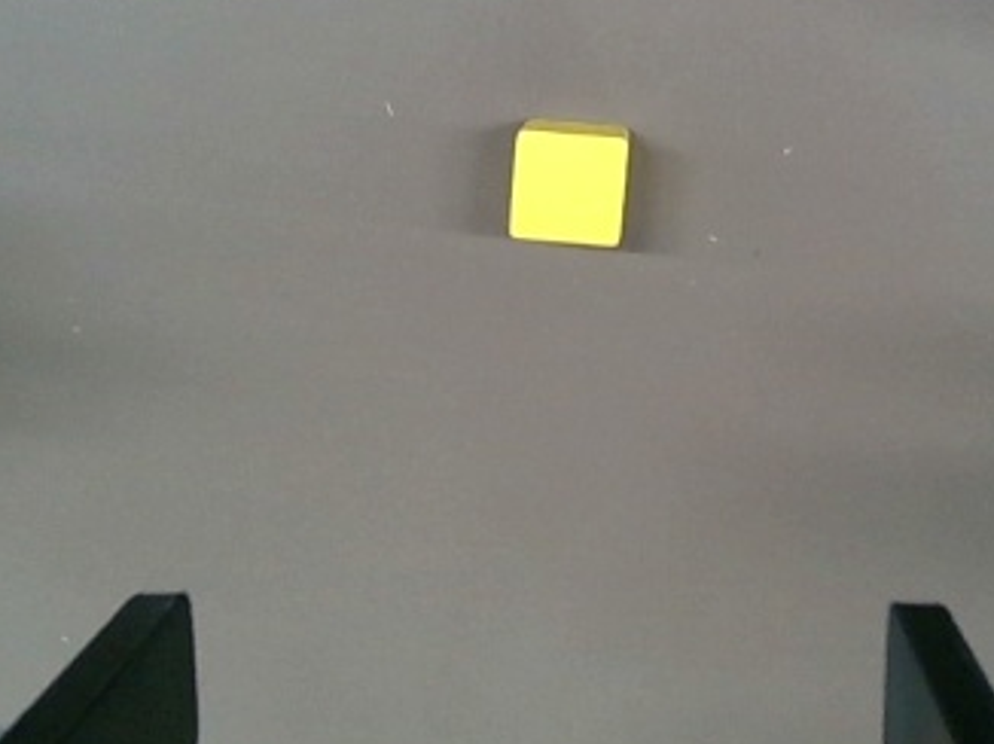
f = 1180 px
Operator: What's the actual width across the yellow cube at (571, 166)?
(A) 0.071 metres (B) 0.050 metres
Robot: B
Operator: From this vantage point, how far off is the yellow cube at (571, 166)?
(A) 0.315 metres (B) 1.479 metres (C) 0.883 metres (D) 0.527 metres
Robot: D
